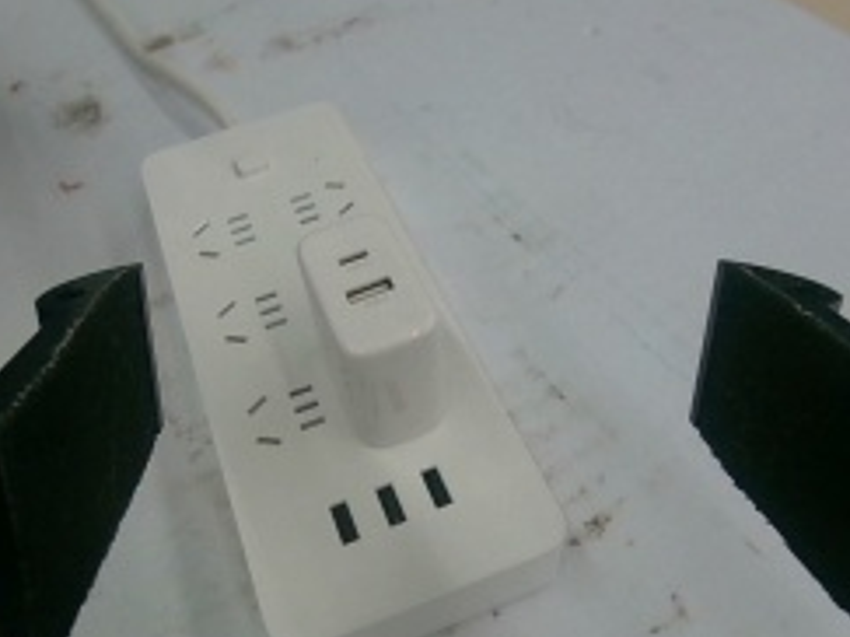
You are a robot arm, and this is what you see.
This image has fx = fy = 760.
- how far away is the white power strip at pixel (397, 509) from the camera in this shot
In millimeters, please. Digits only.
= 215
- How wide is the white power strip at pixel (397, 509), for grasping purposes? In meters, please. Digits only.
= 0.084
